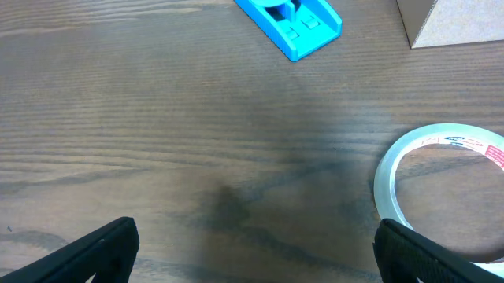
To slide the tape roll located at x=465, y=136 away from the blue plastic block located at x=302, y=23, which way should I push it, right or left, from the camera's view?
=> right
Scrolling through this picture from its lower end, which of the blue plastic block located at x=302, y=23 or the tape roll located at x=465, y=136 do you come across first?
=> the tape roll
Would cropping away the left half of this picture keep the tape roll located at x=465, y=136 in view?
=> yes
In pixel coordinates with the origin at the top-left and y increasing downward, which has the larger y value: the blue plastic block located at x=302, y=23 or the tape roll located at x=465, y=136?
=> the tape roll
